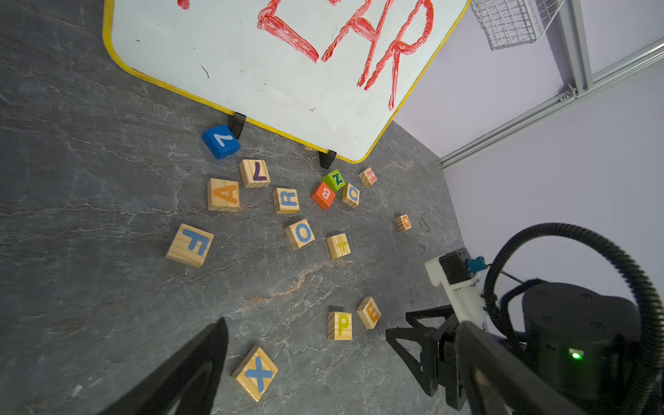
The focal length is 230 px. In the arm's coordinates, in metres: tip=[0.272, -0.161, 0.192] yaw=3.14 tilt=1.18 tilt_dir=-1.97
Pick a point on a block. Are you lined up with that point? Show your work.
Block: at (223, 193)
Where the gripper would land if lowered vertically: (199, 349)
Offset right in the image ≈ -0.020 m (measured in the arm's xy plane; from this camera angle, the point appears right of the landing spot)
Offset up in the image ≈ 0.139 m
Image right, in the arm's axes = (cos(yaw), sin(yaw)) = (cos(3.14), sin(3.14)) = (-1.000, 0.002)
Image up, in the arm's axes = (-sin(yaw), cos(yaw)) = (-0.002, -1.000)
Move = offset right · image right + offset up · image up = -0.020 · (-1.000, 0.002) + 0.139 · (-0.002, -1.000) = (0.020, -0.139) m
Target = tip + move = (0.272, -0.161) + (0.020, -0.139) = (0.292, -0.300) m
Length of the move = √(0.020² + (-0.139)²) = 0.140 m
Lined up (within 0.02 m)? 0.140 ≥ 0.02, so no
